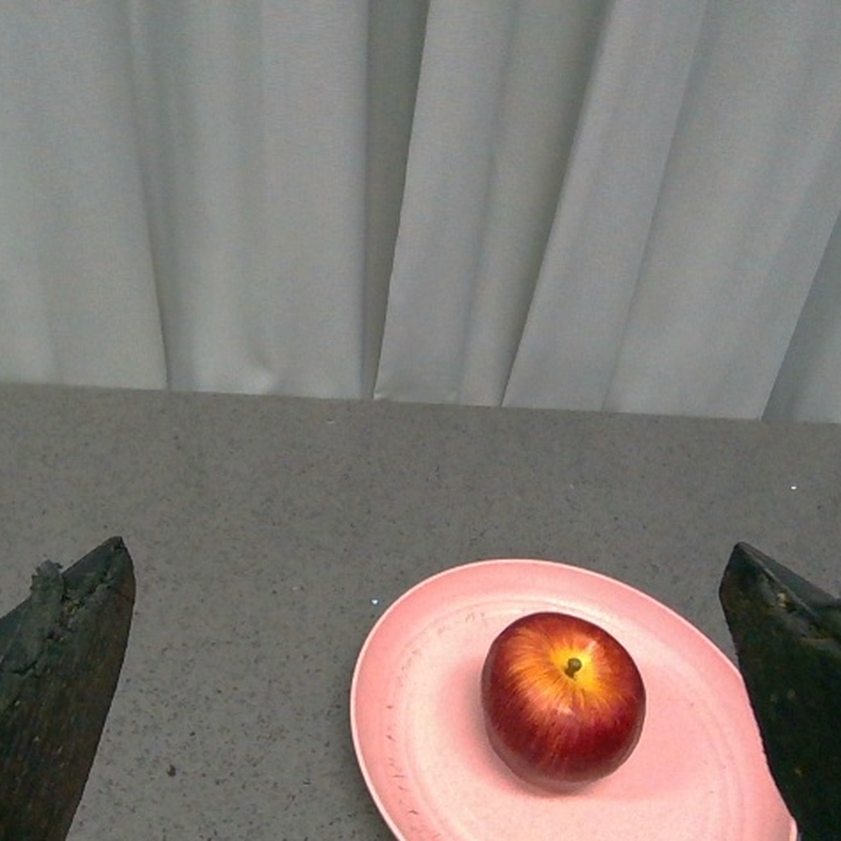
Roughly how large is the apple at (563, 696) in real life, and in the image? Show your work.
Real size ≈ 8.3 cm
Edge pixels: (563, 615), (563, 790)
Apparent size = 790 - 615 = 175 px
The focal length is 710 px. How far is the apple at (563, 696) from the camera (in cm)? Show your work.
Depth = focal length * real size / apparent size = 710 * 8.3 / 175 = 33.7 cm
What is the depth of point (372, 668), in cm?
40.3
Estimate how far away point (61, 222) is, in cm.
60.3
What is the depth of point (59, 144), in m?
0.566
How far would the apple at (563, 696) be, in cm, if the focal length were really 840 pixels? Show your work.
Depth = focal length * real size / apparent size = 840 * 8.3 / 175 = 39.8 cm
